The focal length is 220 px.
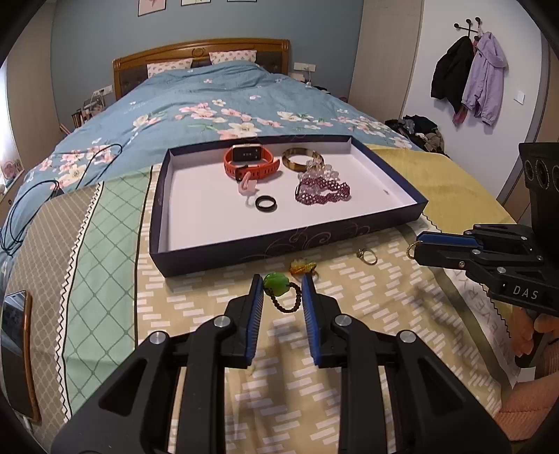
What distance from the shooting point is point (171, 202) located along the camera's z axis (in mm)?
223

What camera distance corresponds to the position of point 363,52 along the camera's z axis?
174.4 centimetres

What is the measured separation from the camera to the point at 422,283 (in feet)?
0.569

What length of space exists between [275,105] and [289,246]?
2.998 feet

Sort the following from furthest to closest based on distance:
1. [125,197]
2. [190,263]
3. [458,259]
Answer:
[125,197]
[190,263]
[458,259]

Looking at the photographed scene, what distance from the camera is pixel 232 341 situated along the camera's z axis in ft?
0.237

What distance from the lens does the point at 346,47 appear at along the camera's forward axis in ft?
5.860

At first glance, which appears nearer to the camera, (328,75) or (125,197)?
(125,197)

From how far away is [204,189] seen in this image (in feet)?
0.794

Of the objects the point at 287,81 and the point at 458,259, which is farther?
the point at 287,81

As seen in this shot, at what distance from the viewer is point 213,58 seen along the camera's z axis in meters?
1.453

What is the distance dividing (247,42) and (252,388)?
2350 mm

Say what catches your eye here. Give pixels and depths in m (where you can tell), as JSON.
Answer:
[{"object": "amber bangle", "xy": [302, 159]}, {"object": "green pendant", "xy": [275, 284], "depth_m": 0.120}, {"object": "small ring", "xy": [367, 257]}, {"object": "purple bead bracelet", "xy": [323, 194]}, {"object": "dark blue tray", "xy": [280, 248], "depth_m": 0.179}, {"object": "phone", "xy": [16, 349]}]

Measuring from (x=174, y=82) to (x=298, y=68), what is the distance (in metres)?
1.345

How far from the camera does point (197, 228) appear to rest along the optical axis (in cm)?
19.9

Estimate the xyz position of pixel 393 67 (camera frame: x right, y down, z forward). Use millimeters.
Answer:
(1102, -1559, 1475)

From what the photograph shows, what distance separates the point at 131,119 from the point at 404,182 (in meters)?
0.968

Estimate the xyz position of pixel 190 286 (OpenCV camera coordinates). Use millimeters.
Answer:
(-73, 49, 156)
